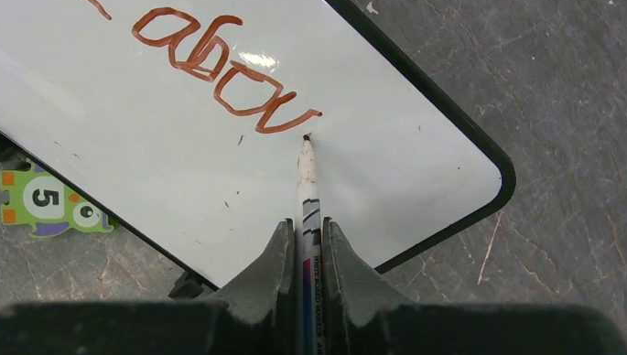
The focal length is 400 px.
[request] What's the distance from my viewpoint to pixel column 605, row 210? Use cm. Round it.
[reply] I'd estimate 37 cm.
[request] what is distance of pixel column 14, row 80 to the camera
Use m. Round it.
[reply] About 0.22 m.
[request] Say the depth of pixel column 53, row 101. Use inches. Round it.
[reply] Pixel column 53, row 101 sits about 9 in away.
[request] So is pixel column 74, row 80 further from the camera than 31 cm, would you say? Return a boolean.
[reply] False
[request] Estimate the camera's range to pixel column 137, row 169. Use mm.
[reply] Pixel column 137, row 169 sits about 233 mm away.
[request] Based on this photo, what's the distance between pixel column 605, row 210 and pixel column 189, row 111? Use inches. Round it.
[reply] Close to 15 in.
